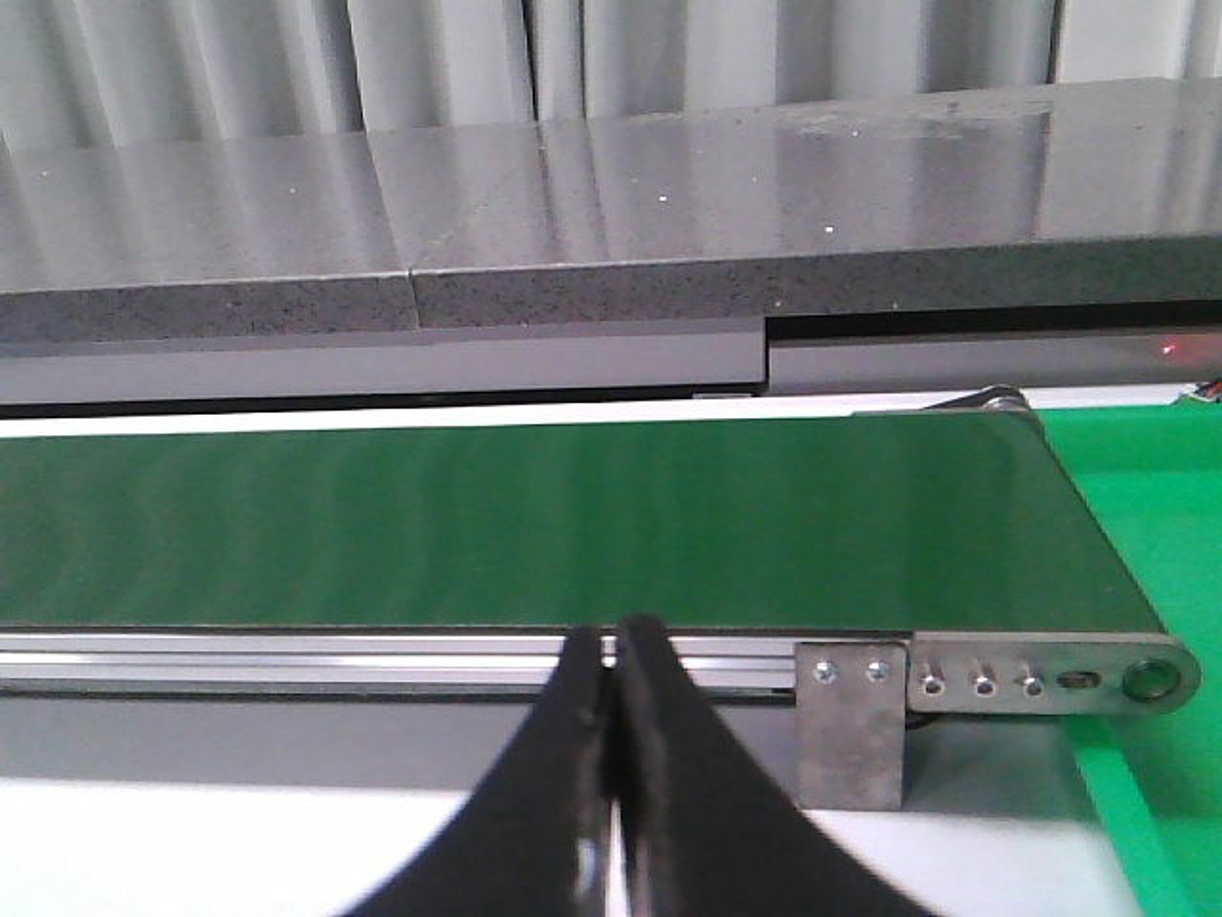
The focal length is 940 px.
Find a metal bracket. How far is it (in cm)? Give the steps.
Position in the image: (850, 692)
Edge pixels: (797, 725), (904, 725)
Span in the image = 904 - 797 = 107 px
True span ≈ 3.3 cm
Depth = focal length · true span / span in the image = 940 · 3.3 / 107 = 29.0 cm
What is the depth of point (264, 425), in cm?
63.1
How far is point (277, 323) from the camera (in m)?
0.615
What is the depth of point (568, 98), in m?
1.131
